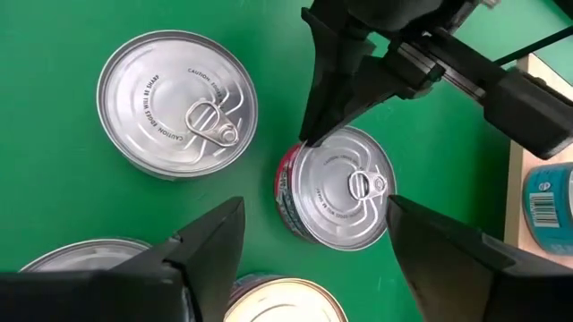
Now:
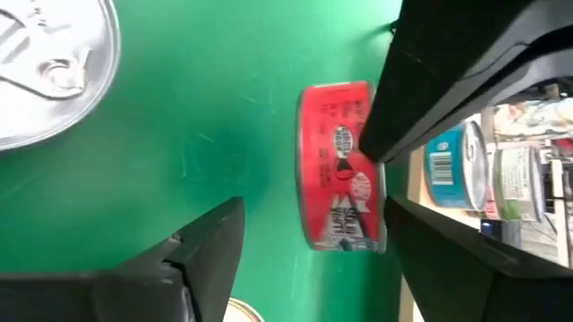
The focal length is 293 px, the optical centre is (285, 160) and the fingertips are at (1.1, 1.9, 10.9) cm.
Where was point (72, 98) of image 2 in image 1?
[231, 147]
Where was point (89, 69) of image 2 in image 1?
[241, 130]
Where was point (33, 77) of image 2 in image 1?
[217, 136]
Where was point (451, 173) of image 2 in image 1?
[556, 215]
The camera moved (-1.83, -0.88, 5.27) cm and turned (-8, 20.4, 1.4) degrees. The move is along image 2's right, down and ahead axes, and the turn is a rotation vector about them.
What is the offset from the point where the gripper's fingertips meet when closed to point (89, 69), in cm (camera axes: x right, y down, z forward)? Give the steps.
In image 1: (241, 130)
Lens distortion: small, but the parallax is too slight for a reliable depth
Depth ≈ 10.5 cm
Right of the camera = (x - centre x) * depth / focal length = (89 - 285) * 10.5 / 293 = -7.0 cm
Down from the camera = (y - centre y) * depth / focal length = (69 - 160) * 10.5 / 293 = -3.3 cm
Offset = (right, down, depth) - fingertips = (-7.0, -3.3, 10.5) - (1.1, 1.9, 10.9) = (-8.1, -5.2, -0.4) cm
If I closed now, would that point be between the fingertips? no
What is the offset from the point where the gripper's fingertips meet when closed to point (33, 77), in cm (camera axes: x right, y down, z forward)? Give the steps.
In image 1: (217, 136)
Lens distortion: small
With the camera's turn undone = (217, 136) rotated by (8, -20.4, -1.4) degrees = (86, 89)
Disparity in x = 86 - 33 = 53 px
Pixels from centre = 86 - 285 = -199 px
Depth = (focal length * move right - pixels from centre * move ahead) / disparity = (293 * (-1.83) - (-199) * 5.27) / 53 = (-536.19 - (-1048.73)) / 53 = 512.54 / 53 = 9.7 cm
Right of the camera = (x - centre x) * depth / focal length = (33 - 285) * 9.7 / 293 = -8.3 cm
Down from the camera = (y - centre y) * depth / focal length = (77 - 160) * 9.7 / 293 = -2.7 cm
Offset = (right, down, depth) - fingertips = (-8.3, -2.7, 9.7) - (1.1, 1.9, 10.9) = (-9.4, -4.6, -1.2) cm
If I closed now, would that point be between the fingertips? no
